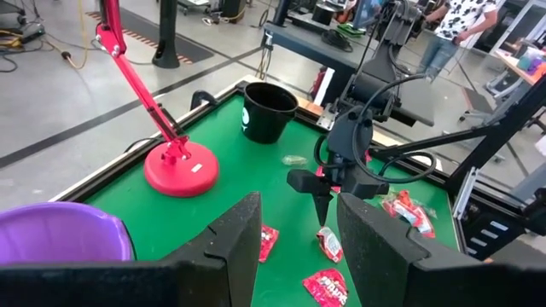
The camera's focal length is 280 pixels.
- Is the red candy packet located at (270, 234) at a distance of less than 0.7 metres from the tips of the gripper fingers?
- yep
